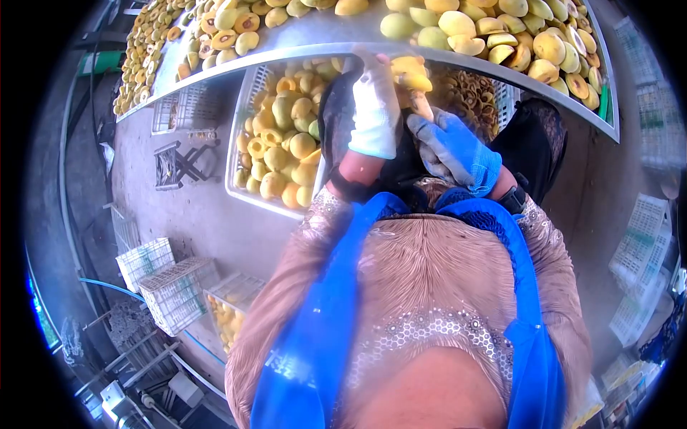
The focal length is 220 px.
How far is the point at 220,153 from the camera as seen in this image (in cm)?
90.4

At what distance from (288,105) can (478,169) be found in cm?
48.8

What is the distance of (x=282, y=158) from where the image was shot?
0.573m

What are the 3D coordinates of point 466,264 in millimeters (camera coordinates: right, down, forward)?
(103, 45, 198)

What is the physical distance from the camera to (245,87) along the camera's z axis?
0.526 meters

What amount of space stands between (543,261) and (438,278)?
0.197 m

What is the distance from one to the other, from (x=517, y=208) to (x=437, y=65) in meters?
0.529

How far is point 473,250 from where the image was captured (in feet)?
0.689

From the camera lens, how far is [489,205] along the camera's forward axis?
0.209 meters

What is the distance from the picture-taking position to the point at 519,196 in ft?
0.764

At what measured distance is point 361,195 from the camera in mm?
290

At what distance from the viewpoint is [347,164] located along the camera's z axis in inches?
10.81

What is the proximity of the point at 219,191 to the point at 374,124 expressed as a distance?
1.063m

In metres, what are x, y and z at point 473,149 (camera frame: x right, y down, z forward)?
(0.131, -0.082, 0.227)

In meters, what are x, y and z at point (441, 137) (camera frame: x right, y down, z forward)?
(0.093, -0.096, 0.233)

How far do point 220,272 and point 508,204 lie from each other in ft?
4.854

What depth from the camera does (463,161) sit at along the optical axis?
0.232 m
